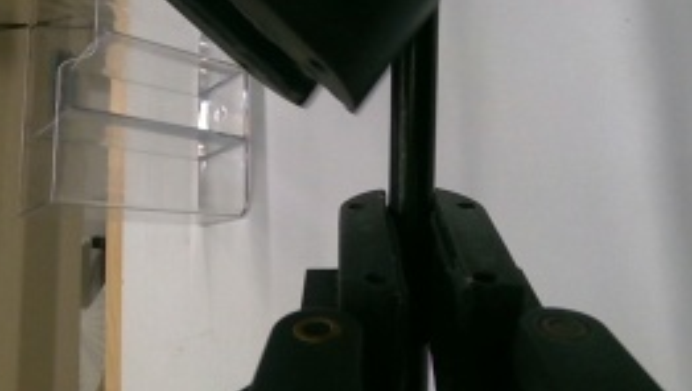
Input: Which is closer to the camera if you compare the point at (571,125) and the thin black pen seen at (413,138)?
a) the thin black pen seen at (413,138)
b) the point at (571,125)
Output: a
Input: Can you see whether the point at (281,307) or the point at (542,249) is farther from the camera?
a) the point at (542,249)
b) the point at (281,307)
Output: b
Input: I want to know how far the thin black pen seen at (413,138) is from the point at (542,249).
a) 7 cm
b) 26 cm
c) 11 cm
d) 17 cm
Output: c
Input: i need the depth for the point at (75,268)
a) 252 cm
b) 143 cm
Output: b
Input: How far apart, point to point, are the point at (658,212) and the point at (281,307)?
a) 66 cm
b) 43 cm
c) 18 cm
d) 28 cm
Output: c
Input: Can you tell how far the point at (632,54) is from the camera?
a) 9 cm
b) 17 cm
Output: b
